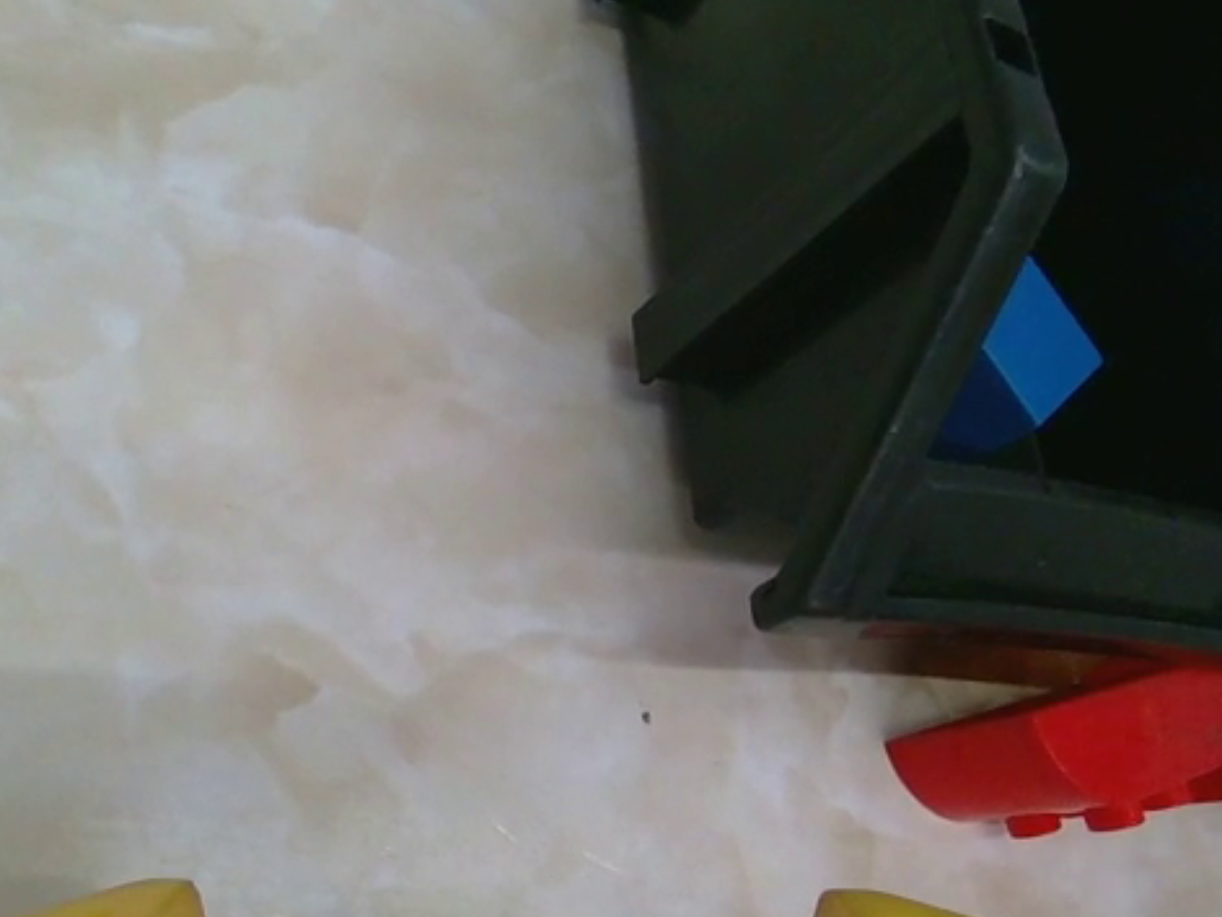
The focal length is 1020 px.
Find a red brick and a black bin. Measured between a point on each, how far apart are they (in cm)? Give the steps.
Red brick: pixel (1114, 739), depth ≈ 17.4 cm
Black bin: pixel (855, 325), depth ≈ 14.2 cm
Difference in the image plane ≈ 8.5 cm
Depth difference = 17.4 - 14.2 = 3.2 cm
Total distance = √(difference in the image plane² + depth difference²) = √(8.5² + 3.2²) = 9.1 cm
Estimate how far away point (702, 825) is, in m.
0.168
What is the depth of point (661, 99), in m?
0.201
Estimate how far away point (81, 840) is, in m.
0.126
